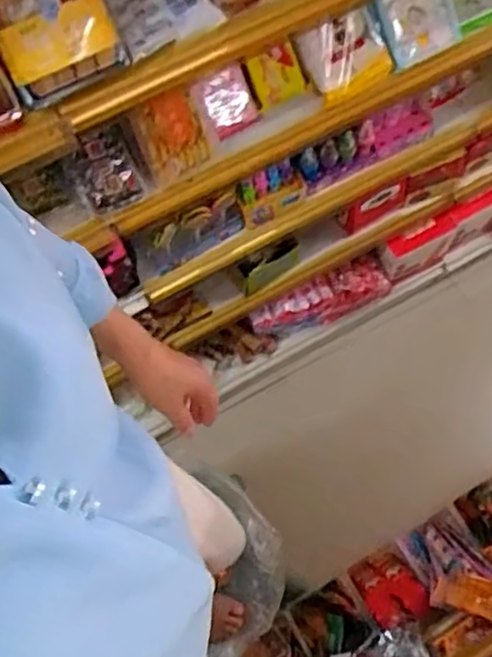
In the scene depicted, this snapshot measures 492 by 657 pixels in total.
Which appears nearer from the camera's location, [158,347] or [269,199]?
[158,347]

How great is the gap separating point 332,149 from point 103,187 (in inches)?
19.44

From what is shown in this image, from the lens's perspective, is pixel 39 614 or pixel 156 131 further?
pixel 156 131

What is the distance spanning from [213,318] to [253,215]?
1.125 feet

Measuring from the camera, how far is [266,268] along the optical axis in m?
1.52

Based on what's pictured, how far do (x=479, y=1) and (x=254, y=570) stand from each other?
1123 mm

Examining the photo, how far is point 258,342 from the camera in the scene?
1.77 meters

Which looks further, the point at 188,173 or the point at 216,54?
the point at 188,173

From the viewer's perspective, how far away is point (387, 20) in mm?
1101

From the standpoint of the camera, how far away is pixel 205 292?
1523 mm

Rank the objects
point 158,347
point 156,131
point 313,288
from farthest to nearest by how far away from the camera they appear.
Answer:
1. point 313,288
2. point 156,131
3. point 158,347

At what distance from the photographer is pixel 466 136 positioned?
1447 mm

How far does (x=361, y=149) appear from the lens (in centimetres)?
136.1

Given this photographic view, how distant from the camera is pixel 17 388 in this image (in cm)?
26.1

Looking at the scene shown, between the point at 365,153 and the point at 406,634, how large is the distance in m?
1.04

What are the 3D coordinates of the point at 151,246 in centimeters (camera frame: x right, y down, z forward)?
(-17.9, -15.5, 127.6)

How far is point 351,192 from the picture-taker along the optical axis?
4.621 ft

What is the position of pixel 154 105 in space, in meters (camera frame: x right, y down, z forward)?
(-0.137, -0.336, 1.022)

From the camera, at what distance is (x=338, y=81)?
1.15 metres

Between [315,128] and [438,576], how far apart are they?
1.05 metres

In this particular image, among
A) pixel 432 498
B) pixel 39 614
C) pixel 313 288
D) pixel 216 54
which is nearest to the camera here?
pixel 39 614

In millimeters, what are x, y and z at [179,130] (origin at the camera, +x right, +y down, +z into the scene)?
(-104, -310, 1059)

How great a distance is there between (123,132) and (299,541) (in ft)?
4.92
